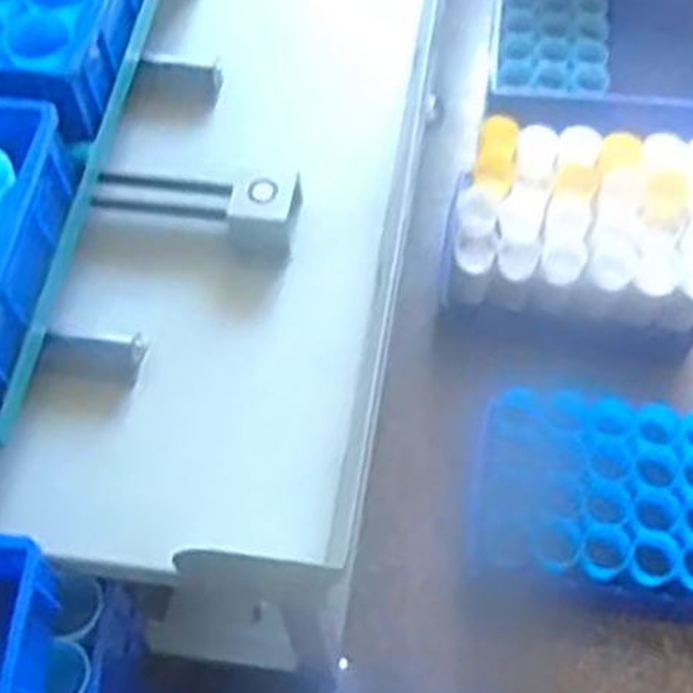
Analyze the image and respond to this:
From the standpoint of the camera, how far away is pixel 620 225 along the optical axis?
4.630ft

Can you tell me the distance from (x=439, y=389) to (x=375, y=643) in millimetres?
393

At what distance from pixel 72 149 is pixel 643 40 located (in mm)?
1149

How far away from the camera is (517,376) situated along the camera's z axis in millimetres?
1453

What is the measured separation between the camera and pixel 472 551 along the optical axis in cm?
137.7

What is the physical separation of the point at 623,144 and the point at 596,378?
0.357 m

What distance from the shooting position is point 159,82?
1.102 metres

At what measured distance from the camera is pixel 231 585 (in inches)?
49.66

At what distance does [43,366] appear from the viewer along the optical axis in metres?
0.916

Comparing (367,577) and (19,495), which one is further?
(367,577)

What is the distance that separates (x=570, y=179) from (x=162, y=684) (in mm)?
945

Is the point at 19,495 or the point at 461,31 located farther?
the point at 461,31

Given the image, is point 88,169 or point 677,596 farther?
point 677,596

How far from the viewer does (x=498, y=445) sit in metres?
1.420

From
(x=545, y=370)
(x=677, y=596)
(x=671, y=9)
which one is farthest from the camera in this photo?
(x=671, y=9)

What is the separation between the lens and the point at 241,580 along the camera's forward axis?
49.72 inches

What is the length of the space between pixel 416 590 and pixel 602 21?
1039mm

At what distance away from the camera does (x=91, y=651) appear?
882 millimetres

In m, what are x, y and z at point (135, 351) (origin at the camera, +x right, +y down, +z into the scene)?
(-0.195, 0.006, 0.947)

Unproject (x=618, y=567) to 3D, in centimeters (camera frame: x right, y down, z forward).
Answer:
(35.1, 28.5, 126.4)

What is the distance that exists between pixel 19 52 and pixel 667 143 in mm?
913

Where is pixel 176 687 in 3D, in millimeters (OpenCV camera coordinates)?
(-244, 491, 1425)

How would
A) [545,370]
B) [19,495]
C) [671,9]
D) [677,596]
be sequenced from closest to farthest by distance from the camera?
[19,495] → [677,596] → [545,370] → [671,9]
